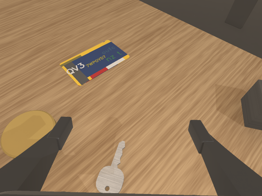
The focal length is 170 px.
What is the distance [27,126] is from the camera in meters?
0.160

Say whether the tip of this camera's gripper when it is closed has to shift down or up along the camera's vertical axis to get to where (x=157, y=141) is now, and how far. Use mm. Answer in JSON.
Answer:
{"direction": "down", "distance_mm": 28}

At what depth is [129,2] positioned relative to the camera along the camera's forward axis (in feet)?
1.137

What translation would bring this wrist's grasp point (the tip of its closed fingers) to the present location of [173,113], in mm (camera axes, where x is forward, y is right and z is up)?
(84, 48, -1)

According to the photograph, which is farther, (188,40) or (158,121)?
(188,40)

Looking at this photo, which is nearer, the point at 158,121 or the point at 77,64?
the point at 158,121

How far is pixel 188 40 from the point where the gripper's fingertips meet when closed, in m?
0.215

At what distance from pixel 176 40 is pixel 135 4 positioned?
13.4 cm

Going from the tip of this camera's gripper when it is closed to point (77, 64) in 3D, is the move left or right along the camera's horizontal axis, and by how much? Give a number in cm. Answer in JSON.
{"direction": "left", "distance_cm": 7.4}

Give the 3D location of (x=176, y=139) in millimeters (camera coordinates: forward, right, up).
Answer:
(178, 47, -43)

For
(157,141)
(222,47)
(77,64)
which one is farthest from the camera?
(222,47)

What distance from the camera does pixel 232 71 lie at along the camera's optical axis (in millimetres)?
235

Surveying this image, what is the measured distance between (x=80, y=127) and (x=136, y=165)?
0.072 metres

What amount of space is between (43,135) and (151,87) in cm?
13.1

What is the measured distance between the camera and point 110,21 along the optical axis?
307mm

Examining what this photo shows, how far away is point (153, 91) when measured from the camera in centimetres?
21.5

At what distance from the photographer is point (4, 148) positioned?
147mm

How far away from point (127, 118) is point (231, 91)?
135mm

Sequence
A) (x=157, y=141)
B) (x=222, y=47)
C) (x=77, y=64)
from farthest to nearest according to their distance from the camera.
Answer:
(x=222, y=47)
(x=77, y=64)
(x=157, y=141)

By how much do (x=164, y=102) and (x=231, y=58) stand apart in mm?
131

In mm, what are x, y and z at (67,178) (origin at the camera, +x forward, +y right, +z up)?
(156, -57, -73)

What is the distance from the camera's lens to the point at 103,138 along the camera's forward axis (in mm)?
179

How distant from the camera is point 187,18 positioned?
1967 millimetres

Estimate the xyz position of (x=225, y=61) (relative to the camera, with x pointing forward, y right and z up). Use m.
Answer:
(0.247, 0.135, 0.052)

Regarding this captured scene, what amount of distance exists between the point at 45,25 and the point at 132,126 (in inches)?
9.60

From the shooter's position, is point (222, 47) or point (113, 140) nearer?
point (113, 140)

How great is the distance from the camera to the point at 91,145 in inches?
6.86
